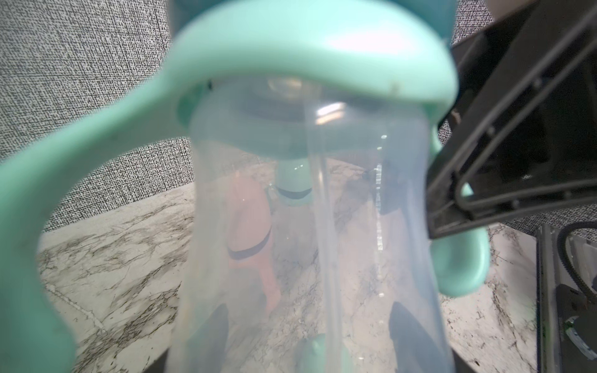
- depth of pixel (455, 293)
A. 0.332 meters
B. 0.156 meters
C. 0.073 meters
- C
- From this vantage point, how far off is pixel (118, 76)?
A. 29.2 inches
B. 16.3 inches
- B
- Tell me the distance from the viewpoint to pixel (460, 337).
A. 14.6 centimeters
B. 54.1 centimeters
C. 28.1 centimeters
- C
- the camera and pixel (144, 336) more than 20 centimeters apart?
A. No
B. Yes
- B
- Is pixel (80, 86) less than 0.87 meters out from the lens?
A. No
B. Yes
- B
